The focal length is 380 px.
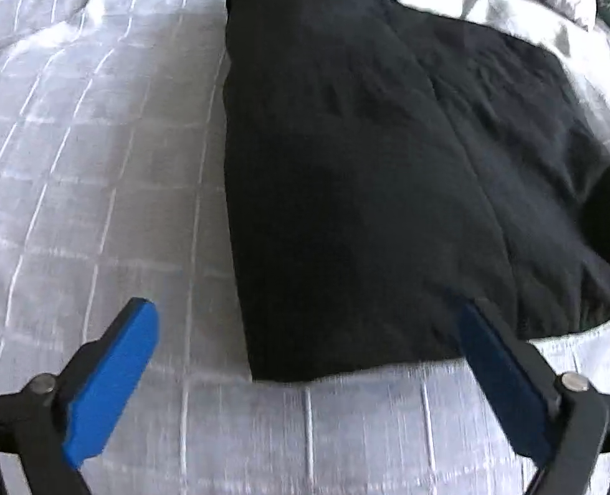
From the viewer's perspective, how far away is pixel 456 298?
7.18 inches

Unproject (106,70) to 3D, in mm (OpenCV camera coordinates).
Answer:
(-206, -177, 327)

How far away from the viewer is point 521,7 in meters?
0.507

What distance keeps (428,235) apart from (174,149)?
20.8 centimetres

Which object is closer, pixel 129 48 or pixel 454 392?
pixel 454 392

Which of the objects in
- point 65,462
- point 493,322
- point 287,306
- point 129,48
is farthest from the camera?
point 129,48

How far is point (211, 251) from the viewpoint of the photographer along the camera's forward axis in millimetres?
252

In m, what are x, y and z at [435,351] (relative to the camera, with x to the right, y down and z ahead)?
(0.064, 0.052, 0.178)

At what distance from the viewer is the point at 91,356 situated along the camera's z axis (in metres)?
0.082

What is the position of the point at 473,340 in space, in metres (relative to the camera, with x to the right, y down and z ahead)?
(0.050, 0.029, 0.106)

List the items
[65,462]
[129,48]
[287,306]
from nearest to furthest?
[65,462]
[287,306]
[129,48]

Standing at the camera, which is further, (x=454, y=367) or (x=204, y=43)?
(x=204, y=43)

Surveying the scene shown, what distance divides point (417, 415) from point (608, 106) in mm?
493

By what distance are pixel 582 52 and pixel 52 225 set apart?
767 mm

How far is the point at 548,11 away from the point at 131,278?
30.16 inches

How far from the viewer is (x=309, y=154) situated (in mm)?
211

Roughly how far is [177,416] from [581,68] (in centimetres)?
66.7

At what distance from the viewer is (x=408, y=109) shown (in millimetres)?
228

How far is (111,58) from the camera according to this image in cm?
33.6

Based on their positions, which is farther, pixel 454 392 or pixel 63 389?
pixel 454 392

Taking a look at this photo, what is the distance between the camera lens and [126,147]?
0.285 m

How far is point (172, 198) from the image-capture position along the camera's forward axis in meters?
0.267

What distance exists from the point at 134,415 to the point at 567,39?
77.4 centimetres
